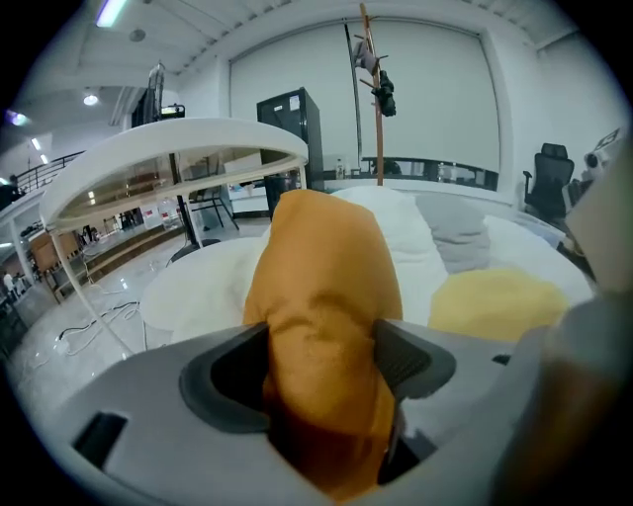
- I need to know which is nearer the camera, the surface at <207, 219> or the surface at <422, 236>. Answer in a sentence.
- The surface at <422, 236> is closer.
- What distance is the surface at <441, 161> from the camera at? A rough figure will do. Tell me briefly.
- Depth: 118 centimeters.
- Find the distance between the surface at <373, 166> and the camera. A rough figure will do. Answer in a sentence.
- I'd say 147 centimeters.
